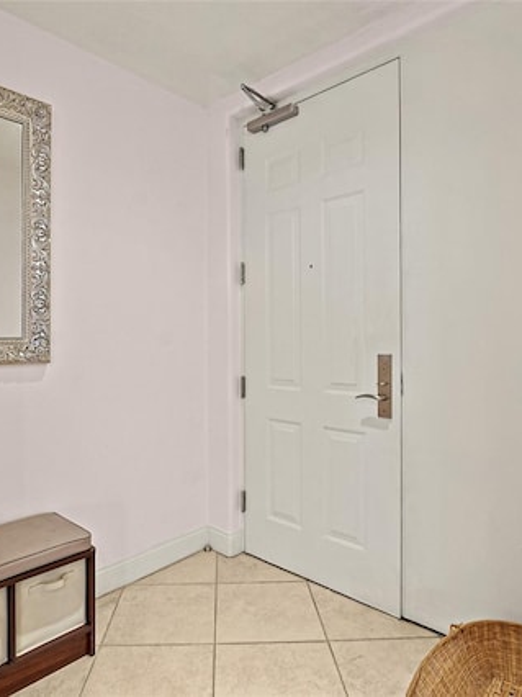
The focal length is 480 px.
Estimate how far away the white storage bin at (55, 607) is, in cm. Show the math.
Edge pixels: (85, 559), (17, 655)
Physical size ≈ 41.3 cm
Size in the image = √((85 − 17)² + (655 − 559)²) = 118 px
Depth = focal length × physical size ÷ size in the image = 480 × 41.3 ÷ 118 = 168.0 cm
